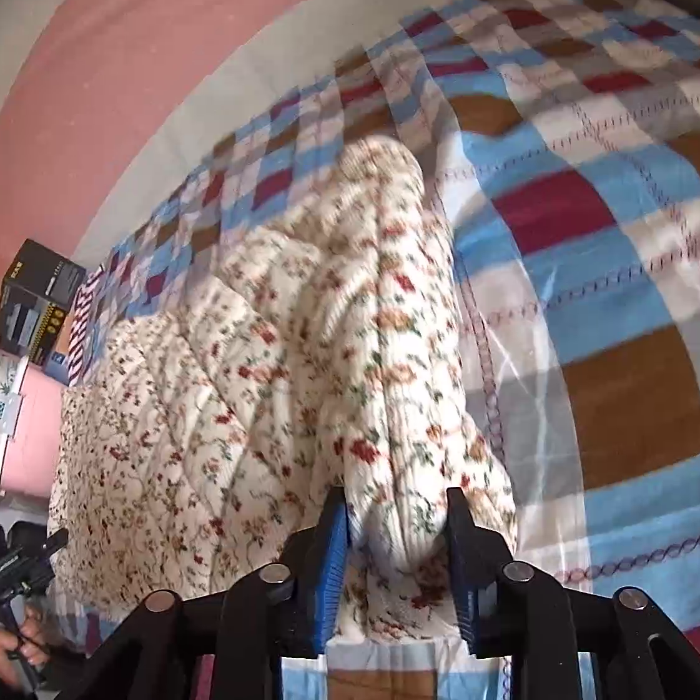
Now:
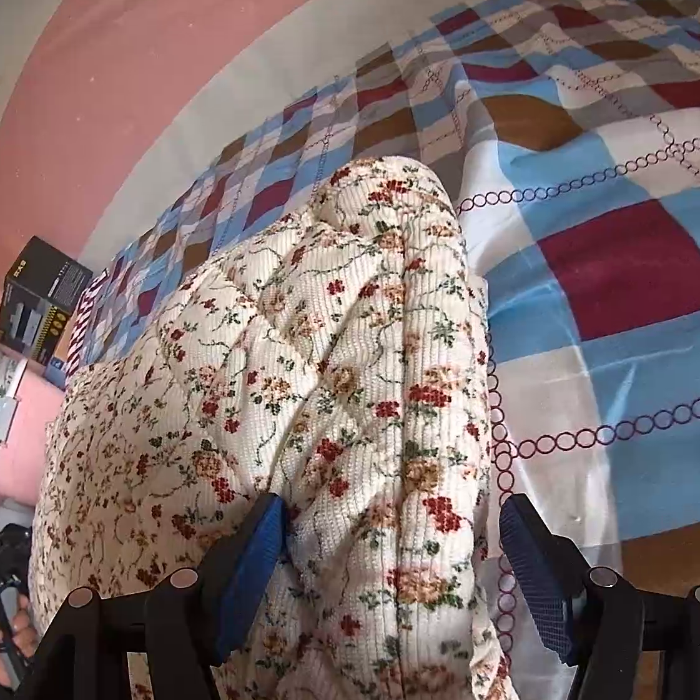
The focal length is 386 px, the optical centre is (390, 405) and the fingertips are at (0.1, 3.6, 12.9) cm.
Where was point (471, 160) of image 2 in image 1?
[442, 148]
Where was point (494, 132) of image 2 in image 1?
[458, 125]
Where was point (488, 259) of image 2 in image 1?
[457, 217]
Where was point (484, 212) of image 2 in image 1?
[453, 185]
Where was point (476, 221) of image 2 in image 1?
[447, 192]
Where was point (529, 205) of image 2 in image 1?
[485, 178]
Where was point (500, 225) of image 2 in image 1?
[464, 193]
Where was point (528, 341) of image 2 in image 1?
[487, 260]
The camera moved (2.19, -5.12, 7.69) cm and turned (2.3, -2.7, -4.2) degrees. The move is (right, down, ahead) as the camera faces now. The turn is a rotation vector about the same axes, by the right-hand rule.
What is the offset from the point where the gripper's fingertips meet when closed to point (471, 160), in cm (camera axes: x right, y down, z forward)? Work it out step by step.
Match in image 1: (442, 148)
Lens distortion: too large to triangulate
Depth by eye ≈ 17.9 cm
Right of the camera ≈ 4.5 cm
Down from the camera ≈ -13.6 cm
From the fingertips = (right, down, depth) - fingertips = (4.5, -13.6, 17.9) - (0.1, 3.6, 12.9) = (4.4, -17.2, 5.0) cm
Between the fingers? no
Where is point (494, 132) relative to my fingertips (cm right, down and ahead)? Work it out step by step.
Match in image 1: (458, 125)
Lens distortion: too large to triangulate
Depth by eye ≈ 18.3 cm
Right of the camera ≈ 6.3 cm
Down from the camera ≈ -16.4 cm
From the fingertips = (right, down, depth) - fingertips = (6.3, -16.4, 18.3) - (0.1, 3.6, 12.9) = (6.2, -20.0, 5.4) cm
Between the fingers? no
